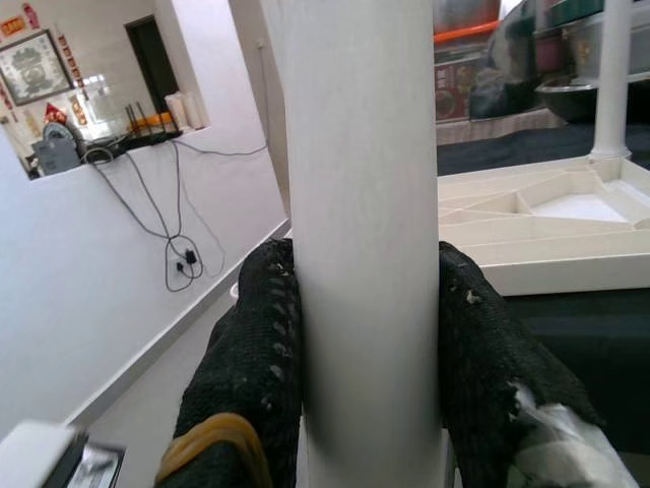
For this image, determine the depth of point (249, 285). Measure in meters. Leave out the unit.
0.076
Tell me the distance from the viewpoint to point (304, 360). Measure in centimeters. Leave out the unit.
7.8
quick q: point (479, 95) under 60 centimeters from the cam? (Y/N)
N.
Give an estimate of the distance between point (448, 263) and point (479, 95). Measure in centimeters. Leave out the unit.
133.3
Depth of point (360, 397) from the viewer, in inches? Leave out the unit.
2.9
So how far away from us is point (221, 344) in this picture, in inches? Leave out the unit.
2.5
